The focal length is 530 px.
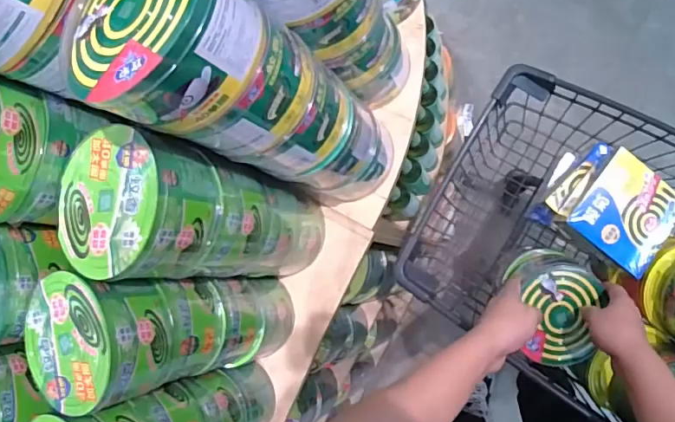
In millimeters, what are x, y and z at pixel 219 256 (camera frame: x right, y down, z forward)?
(-123, 43, 540)

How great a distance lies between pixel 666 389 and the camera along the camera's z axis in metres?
0.413

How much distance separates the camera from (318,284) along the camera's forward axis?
798 millimetres

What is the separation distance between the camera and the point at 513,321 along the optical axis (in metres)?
0.533

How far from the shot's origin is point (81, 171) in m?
0.461

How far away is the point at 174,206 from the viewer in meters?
0.448

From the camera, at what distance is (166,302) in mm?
522

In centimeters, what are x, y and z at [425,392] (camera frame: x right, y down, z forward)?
(7.8, 16.5, 46.1)

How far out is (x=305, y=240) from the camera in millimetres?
747

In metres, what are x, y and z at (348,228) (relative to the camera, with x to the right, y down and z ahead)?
(0.016, 0.027, 0.794)

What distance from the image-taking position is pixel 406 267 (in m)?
0.707

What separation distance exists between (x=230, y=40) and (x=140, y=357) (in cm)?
29.4

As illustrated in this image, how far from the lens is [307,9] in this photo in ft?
1.617
